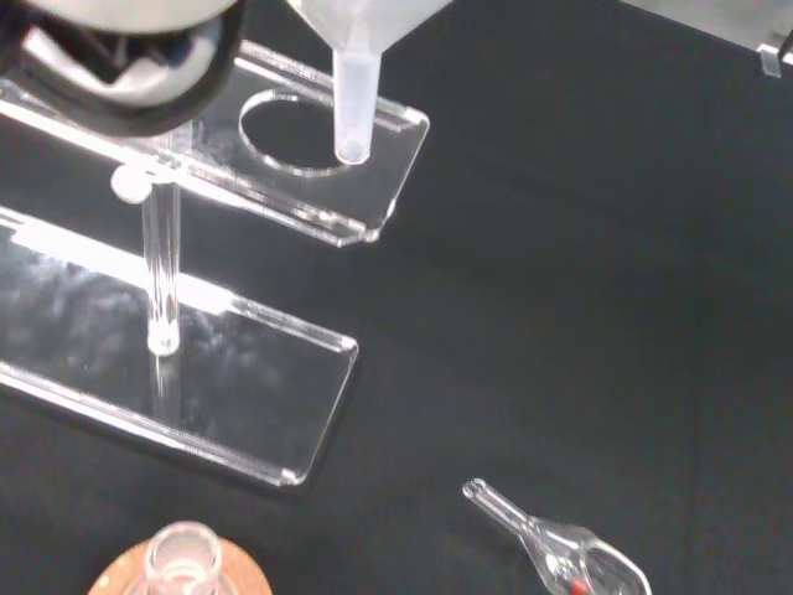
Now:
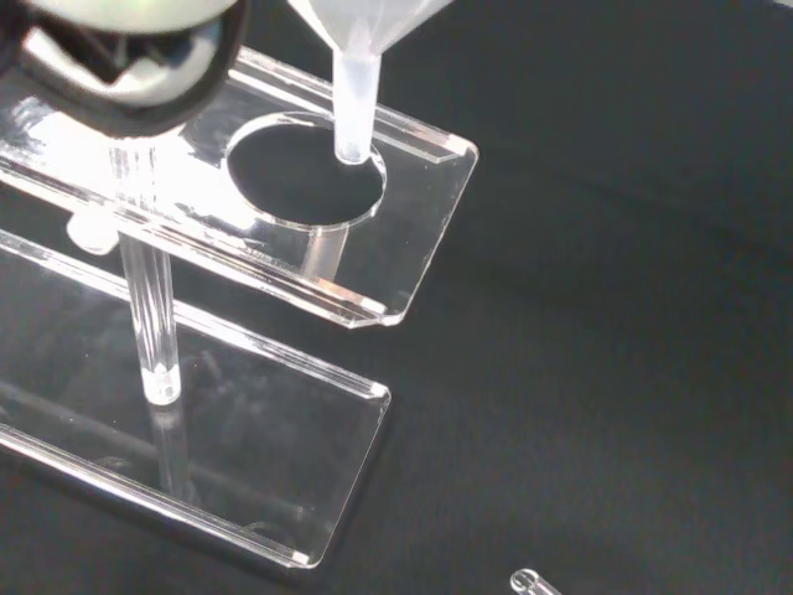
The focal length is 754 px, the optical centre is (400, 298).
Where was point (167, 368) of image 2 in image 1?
[169, 321]
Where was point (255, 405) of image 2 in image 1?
[244, 355]
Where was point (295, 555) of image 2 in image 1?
[283, 474]
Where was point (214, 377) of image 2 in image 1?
[207, 332]
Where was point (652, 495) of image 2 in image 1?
[581, 425]
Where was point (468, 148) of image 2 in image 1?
[423, 119]
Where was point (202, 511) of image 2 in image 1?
[201, 441]
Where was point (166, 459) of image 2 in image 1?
[168, 399]
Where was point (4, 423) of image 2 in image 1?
[25, 370]
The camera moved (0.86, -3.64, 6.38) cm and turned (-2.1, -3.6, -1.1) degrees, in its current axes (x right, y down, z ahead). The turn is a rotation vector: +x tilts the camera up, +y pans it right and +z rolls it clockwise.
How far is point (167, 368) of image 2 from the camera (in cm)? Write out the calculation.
In image 1: (169, 321)
Lens distortion: small
Corrected for the turn = (169, 321) rotated by (2.1, 3.6, 1.1) degrees = (220, 289)
Shift in y = 289 - 368 = -79 px
Pixels from centre = 289 - 298 = -9 px
Depth = (focal length * move down - pixels from centre * move ahead) / shift = (754 * (-3.64) - (-9) * 6.38) / (-79) = (-2744.56 - (-57.42)) / (-79) = -2687.14 / (-79) = 34.0 cm
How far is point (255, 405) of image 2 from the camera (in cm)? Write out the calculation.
In image 1: (244, 355)
Lens distortion: small
Corrected for the turn = (244, 355) rotated by (2.1, 3.6, 1.1) degrees = (292, 324)
Shift in y = 324 - 405 = -81 px
Pixels from centre = 324 - 298 = 26 px
Depth = (focal length * move down - pixels from centre * move ahead) / shift = (754 * (-3.64) - 26 * 6.38) / (-81) = (-2744.56 - 165.88) / (-81) = -2910.44 / (-81) = 35.9 cm
